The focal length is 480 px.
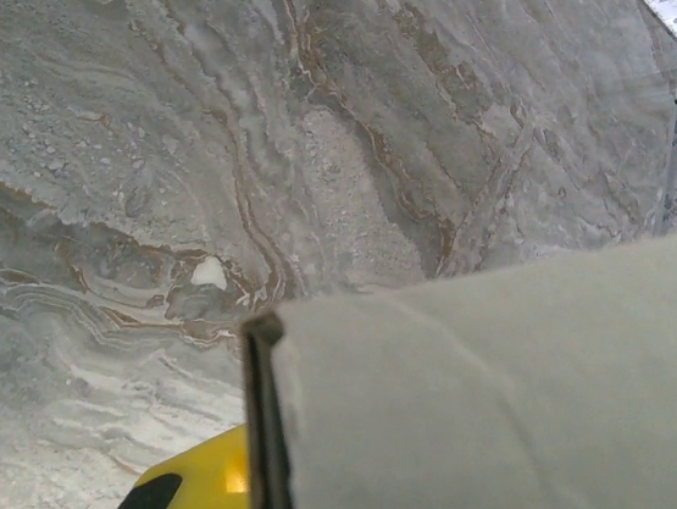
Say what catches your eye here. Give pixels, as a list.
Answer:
- cardboard (483, 400)

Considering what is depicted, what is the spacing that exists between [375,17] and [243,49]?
11.0cm

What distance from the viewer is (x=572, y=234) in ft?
1.657

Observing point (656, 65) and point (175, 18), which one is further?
point (656, 65)

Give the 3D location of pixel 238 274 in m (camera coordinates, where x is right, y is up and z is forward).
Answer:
(-0.060, -0.012, 0.287)

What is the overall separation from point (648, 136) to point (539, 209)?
0.836 feet

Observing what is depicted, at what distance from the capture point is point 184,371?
0.891 ft

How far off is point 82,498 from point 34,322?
0.095 meters

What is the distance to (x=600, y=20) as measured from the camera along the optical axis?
51.5 centimetres

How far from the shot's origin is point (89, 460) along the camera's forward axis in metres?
0.245

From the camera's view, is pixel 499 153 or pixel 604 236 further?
pixel 604 236

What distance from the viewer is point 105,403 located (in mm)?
248

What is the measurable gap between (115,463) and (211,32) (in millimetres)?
242

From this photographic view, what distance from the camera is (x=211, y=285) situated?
278 mm

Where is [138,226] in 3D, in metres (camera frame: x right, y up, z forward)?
(-0.106, 0.015, 0.252)

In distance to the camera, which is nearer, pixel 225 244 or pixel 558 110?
pixel 225 244

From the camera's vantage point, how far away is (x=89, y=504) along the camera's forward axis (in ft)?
0.809

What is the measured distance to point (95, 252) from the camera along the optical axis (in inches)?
9.46
